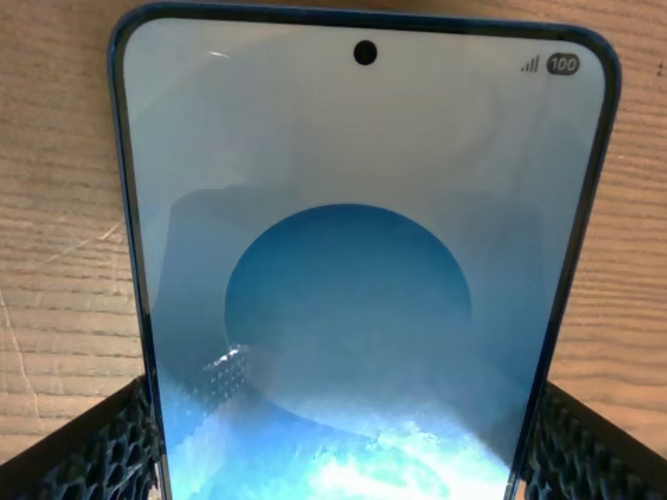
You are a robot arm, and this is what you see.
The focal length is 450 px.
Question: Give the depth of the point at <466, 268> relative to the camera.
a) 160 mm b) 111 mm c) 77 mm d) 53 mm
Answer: c

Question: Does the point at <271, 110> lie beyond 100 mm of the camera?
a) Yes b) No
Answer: b

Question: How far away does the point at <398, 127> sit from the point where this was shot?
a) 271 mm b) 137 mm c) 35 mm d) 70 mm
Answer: d

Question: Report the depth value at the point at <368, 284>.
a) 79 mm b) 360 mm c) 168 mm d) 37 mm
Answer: a

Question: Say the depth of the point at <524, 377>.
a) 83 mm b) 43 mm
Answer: a

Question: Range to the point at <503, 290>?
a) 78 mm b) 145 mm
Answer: a

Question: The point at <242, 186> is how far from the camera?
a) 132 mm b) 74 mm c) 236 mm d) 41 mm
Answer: b

